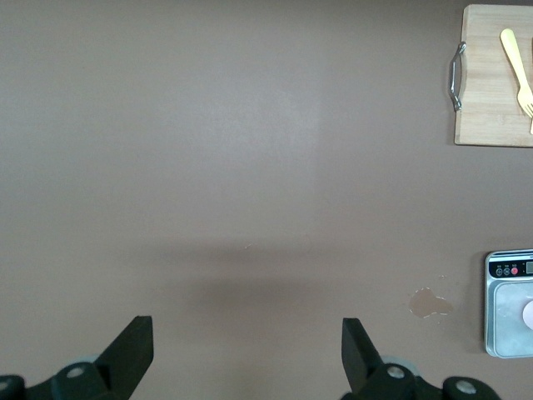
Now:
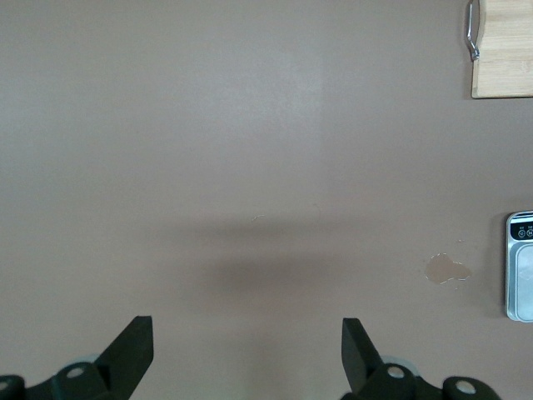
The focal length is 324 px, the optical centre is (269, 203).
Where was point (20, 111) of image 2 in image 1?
[23, 128]
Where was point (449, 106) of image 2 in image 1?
[434, 150]
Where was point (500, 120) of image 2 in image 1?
[479, 165]
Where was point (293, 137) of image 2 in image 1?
[289, 170]
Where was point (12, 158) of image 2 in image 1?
[9, 174]
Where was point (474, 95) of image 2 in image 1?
[456, 141]
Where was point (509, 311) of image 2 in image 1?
[488, 346]
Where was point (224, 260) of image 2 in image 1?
[215, 286]
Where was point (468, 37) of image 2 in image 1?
[452, 90]
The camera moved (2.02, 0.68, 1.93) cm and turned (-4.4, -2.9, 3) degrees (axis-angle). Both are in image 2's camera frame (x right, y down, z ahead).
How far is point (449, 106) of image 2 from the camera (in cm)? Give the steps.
Same point in image 1: (434, 150)
Lens distortion: small
Without the rotation = (434, 150) rotated by (4.4, 2.9, -3) degrees = (454, 113)
Disparity in y = 113 - 106 = 7 px, too small to triangulate
Depth by eye ≈ 54.8 cm
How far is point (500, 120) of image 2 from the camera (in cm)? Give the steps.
Same point in image 1: (479, 165)
Lens distortion: small
Without the rotation = (479, 165) rotated by (4.4, 2.9, -3) degrees = (503, 126)
Disparity in y = 126 - 120 = 6 px, too small to triangulate
Depth by eye ≈ 55.1 cm
